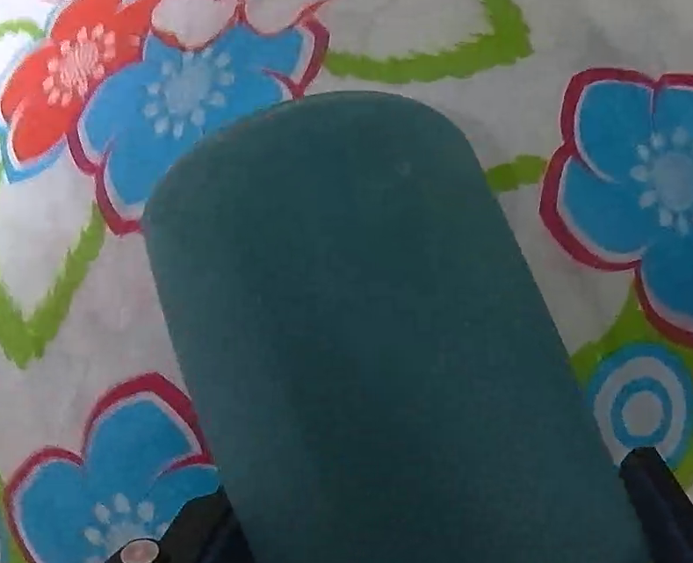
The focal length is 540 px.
<question>Give me the range from the camera to the surface at [126, 10]. Give it in centimeters. Number only.</question>
<answer>15.8</answer>
<question>Which object lies further away from the lens, the surface at [146, 32] or the surface at [670, 434]?</question>
<answer>surface at [146, 32]</answer>
<question>Which of the surface at [263, 425] or the surface at [111, 519] is the shorter distance from the camera?</question>
<answer>surface at [263, 425]</answer>
<question>Which object, the surface at [23, 250] or the surface at [677, 261], has more distance to the camera?</question>
<answer>surface at [23, 250]</answer>
